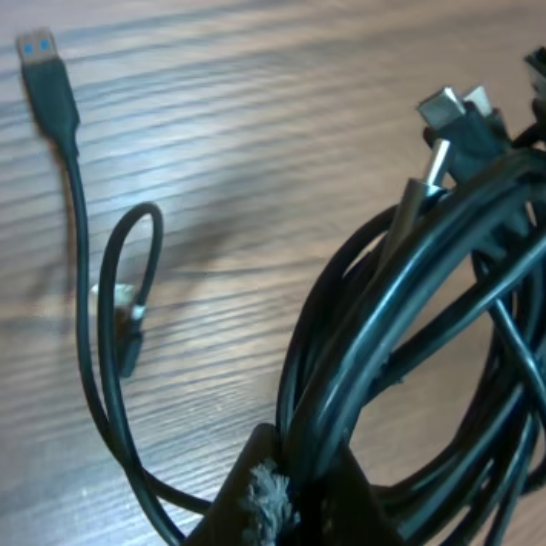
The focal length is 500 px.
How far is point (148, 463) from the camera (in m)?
0.22
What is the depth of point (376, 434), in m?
0.27
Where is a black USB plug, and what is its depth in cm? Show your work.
Position in the image: (42, 66)
Edges: (32, 30), (66, 155)
Apparent span = sqrt((66 - 32)^2 + (155 - 30)^2) = 130 px
Physical span: about 4.8 cm
Depth = focal length * physical span / apparent span = 500 * 4.8 / 130 = 18.5 cm
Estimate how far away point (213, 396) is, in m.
0.23
